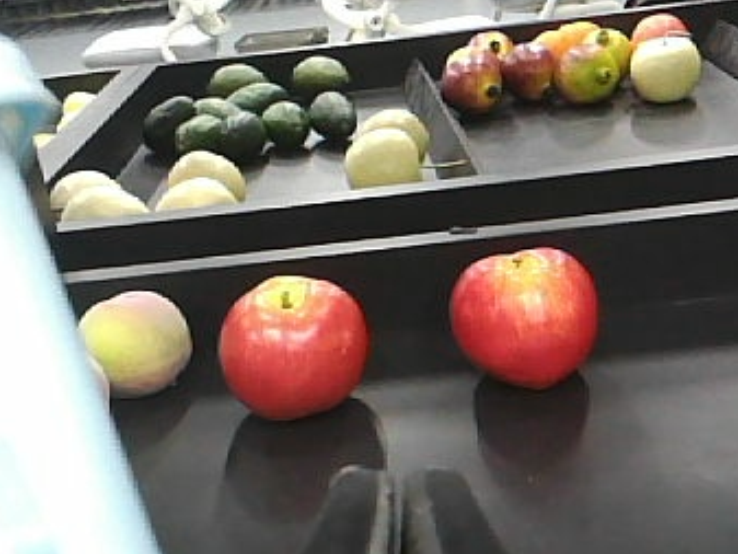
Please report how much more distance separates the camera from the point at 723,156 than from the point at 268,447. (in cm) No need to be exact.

20 centimetres

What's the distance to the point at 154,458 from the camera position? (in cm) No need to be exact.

70 centimetres

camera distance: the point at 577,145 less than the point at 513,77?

yes

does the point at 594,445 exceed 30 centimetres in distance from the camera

yes

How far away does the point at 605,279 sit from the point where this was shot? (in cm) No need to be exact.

82 centimetres

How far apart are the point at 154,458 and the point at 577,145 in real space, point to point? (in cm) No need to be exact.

68 centimetres

